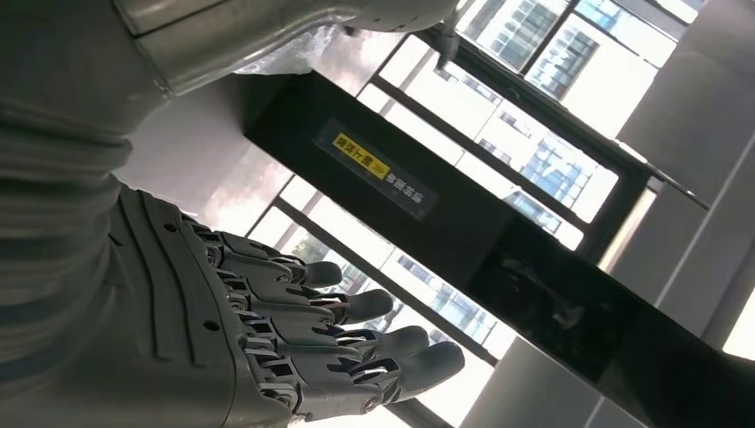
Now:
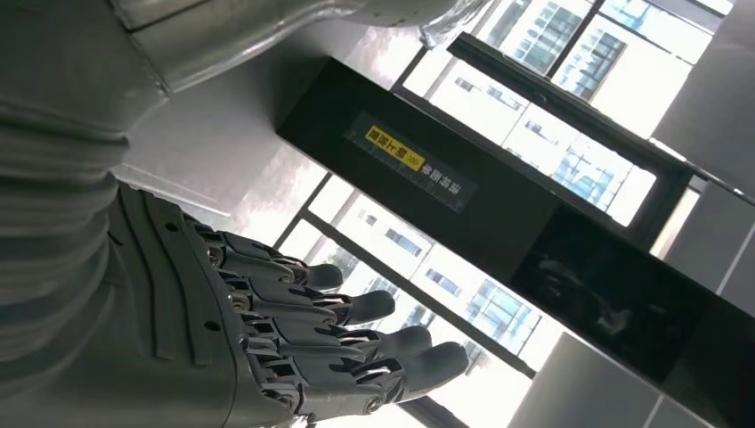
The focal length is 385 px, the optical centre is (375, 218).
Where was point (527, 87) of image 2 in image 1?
[501, 83]
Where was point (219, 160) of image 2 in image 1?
[186, 163]
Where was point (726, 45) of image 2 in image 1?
[688, 53]
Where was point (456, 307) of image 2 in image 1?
[425, 295]
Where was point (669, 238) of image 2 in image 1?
[627, 236]
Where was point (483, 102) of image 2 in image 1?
[459, 93]
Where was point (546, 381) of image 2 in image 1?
[506, 370]
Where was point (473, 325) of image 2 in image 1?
[440, 315]
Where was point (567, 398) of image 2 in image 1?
[526, 384]
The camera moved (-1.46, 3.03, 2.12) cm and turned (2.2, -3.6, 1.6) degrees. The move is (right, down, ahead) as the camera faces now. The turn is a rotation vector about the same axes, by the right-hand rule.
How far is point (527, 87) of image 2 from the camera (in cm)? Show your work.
In image 1: (501, 83)
Lens distortion: small
Corrected for the turn = (501, 83) rotated by (-2.2, 3.6, -1.6) degrees = (523, 93)
Shift in y = 93 - 87 = 6 px, too small to triangulate
Estimated depth ≈ 256.8 cm
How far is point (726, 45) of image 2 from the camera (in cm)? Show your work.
In image 1: (688, 53)
Lens distortion: small
Corrected for the turn = (688, 53) rotated by (-2.2, 3.6, -1.6) degrees = (720, 52)
Shift in y = 52 - 45 = 7 px, too small to triangulate
Estimated depth ≈ 239.4 cm
